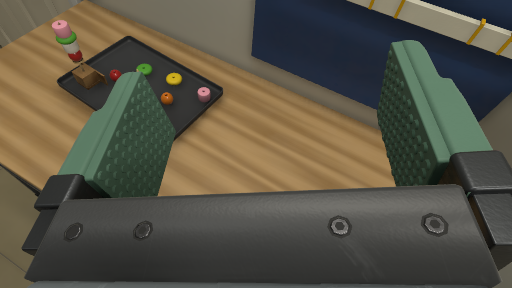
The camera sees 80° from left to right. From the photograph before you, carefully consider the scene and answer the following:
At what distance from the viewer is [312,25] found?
0.586 m

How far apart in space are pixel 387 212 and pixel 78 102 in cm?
76.1

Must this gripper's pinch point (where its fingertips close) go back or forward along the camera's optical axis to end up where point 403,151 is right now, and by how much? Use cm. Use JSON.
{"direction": "back", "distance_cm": 2.8}

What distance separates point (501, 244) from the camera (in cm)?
6.1

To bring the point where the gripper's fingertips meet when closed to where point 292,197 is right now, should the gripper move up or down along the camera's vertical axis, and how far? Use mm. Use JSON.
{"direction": "down", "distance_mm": 33}

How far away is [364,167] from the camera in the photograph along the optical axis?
642mm

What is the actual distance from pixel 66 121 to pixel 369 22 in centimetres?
63.8

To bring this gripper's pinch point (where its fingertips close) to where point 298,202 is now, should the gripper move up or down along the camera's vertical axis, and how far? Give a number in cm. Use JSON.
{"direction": "down", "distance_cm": 3.4}

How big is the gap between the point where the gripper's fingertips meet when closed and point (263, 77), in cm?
65.9

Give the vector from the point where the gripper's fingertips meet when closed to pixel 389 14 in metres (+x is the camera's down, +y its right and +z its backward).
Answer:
(-0.178, 0.202, -0.337)

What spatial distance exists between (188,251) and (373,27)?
22.16 inches

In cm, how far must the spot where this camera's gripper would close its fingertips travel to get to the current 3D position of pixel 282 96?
62.0

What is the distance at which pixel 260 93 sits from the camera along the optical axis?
740 mm

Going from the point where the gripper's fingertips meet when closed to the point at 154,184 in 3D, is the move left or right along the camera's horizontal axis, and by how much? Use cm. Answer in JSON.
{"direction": "left", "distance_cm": 4.6}

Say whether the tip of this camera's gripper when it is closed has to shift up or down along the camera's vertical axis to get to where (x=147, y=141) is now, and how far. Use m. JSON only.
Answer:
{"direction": "down", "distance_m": 0.020}

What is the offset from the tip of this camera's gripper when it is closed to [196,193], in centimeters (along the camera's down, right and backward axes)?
(11.6, -11.8, -45.0)

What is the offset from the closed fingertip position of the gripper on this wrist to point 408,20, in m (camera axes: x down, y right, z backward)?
(-0.166, 0.227, -0.330)

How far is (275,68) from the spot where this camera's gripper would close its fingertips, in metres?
0.623

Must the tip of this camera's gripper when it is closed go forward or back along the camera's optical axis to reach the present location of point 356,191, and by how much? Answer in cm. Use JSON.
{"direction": "back", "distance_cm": 6.4}

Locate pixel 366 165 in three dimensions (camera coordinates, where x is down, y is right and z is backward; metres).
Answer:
(0.046, 0.235, -0.645)
